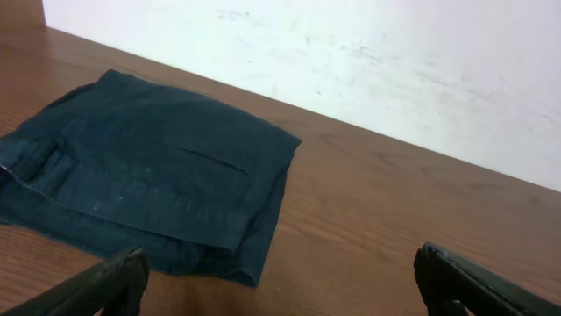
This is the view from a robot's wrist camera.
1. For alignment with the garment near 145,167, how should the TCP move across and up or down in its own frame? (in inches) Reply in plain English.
Aligning the claw with the garment near 145,167 in the tool frame takes 5.1 in left and 2.1 in down.
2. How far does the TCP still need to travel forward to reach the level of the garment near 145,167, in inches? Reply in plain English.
Measured along the approach axis, the fingertips are short of the garment near 145,167 by 6.6 in.
